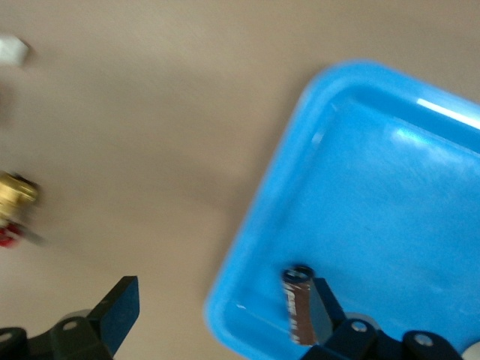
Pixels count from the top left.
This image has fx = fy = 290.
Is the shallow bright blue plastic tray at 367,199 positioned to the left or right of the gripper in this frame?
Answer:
right
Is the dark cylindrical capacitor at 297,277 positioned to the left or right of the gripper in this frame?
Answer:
right
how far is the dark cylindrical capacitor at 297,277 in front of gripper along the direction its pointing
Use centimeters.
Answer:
7.8
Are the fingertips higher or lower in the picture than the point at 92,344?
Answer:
higher
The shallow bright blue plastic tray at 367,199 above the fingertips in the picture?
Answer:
yes
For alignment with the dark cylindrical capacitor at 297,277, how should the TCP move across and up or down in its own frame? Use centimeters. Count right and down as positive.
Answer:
(5.6, 2.4)
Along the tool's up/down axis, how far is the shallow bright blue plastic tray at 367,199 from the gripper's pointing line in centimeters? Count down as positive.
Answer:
-4.3
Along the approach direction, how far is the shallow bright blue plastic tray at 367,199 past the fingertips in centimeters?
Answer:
7.3
